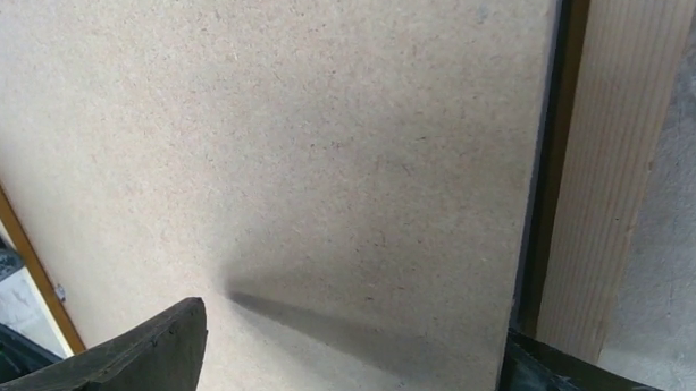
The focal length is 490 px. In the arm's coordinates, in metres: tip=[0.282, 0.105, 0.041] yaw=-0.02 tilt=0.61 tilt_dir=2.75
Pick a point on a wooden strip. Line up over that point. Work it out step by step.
Wooden strip: at (10, 228)
Going straight down, the gripper lands at: (323, 310)
Offset right in the picture ≈ -0.241 m
Offset up in the picture ≈ -0.070 m (measured parallel to the ground, though from here the point appears above the landing spot)
Picture right, in the arm's axes = (cos(yaw), sin(yaw)) = (cos(-0.02), sin(-0.02)) = (1.000, -0.020)
Picture up, in the arm's axes = (-sin(yaw), cos(yaw)) = (0.020, 1.000)
Move = offset right × picture right + offset up × picture up = -0.241 × (1.000, -0.020) + (-0.070) × (0.020, 1.000) = (-0.242, -0.065) m
Goal = tip + move = (0.282, 0.105) + (-0.242, -0.065) = (0.040, 0.040) m
Distance to move = √((-0.242)² + (-0.065)²) = 0.251 m
Lined up before moving (within 0.02 m)? 0.251 ≥ 0.02, so no
